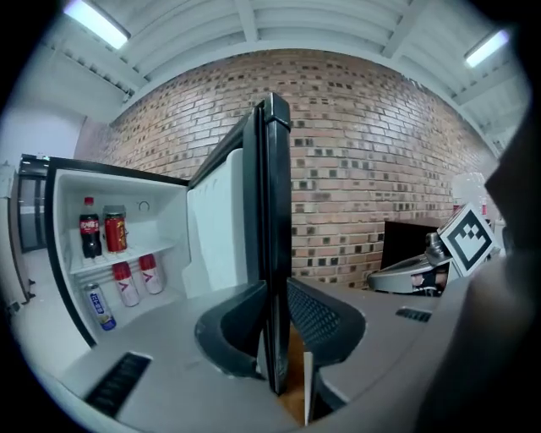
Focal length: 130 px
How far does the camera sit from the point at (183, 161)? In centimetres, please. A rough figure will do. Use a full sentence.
The point at (183, 161) sits 71 centimetres from the camera.
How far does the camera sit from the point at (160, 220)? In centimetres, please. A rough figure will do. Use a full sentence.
The point at (160, 220) sits 43 centimetres from the camera.
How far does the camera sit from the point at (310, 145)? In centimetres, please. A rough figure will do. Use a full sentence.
The point at (310, 145) sits 65 centimetres from the camera.
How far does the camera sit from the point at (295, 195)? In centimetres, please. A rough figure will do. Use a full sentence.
The point at (295, 195) sits 66 centimetres from the camera.
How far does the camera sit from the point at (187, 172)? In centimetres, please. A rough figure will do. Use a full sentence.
The point at (187, 172) sits 71 centimetres from the camera.
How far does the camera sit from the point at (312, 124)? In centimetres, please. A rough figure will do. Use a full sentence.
The point at (312, 124) sits 64 centimetres from the camera.
